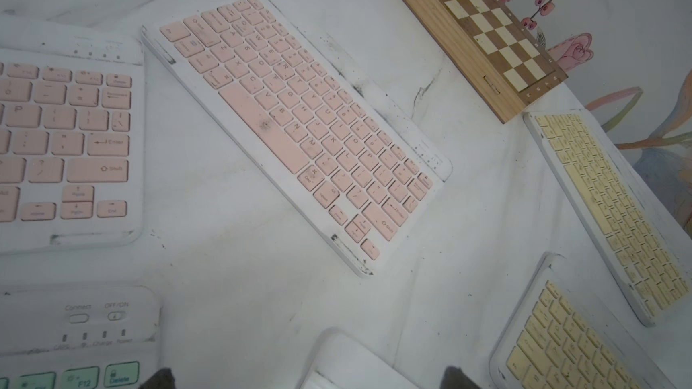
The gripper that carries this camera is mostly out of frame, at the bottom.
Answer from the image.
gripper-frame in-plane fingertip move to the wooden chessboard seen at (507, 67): 220 millimetres to the right and 105 millimetres up
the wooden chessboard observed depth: 300 millimetres
